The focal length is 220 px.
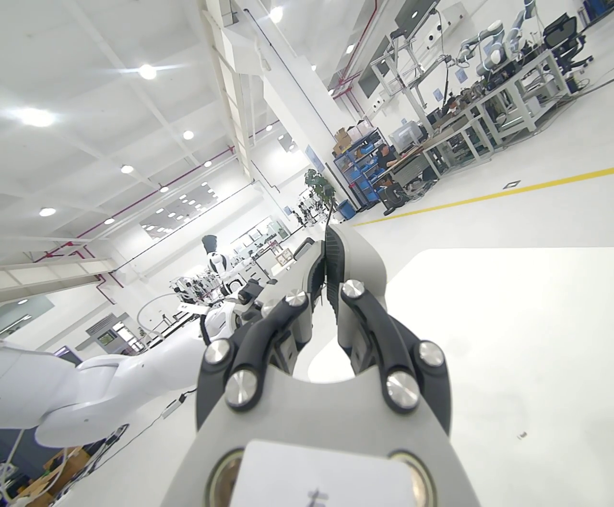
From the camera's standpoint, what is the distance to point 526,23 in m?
3.187

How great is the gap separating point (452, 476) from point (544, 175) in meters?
2.834

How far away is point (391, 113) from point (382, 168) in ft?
6.962

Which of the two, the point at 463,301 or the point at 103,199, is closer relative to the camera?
the point at 463,301

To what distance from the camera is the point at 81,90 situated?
11.662 ft

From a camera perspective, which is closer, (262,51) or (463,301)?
(463,301)

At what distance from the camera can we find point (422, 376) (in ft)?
0.214

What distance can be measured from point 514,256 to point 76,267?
8.620 m

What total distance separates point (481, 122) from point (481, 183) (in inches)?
53.79

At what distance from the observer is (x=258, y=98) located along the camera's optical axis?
223.00 inches

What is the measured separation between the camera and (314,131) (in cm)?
446.8

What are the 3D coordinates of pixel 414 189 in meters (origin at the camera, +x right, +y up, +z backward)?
(1.662, 0.887, -3.960)

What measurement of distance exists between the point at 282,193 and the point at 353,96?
12.404 feet

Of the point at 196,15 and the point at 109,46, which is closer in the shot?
the point at 109,46

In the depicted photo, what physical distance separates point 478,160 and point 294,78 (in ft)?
12.416

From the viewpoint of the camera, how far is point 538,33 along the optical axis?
11.113ft

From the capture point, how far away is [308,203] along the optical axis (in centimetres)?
666.9

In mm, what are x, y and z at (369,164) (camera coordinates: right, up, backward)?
(922, 1513, -4443)

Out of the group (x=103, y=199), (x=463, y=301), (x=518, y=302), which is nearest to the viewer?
(x=518, y=302)

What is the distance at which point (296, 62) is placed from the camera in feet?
14.257

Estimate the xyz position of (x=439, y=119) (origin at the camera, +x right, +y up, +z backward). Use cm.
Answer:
(207.5, 214.7, -388.7)

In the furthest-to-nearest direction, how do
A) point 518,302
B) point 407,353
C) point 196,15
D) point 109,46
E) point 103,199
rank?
point 103,199, point 196,15, point 109,46, point 518,302, point 407,353

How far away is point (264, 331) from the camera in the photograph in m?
0.076
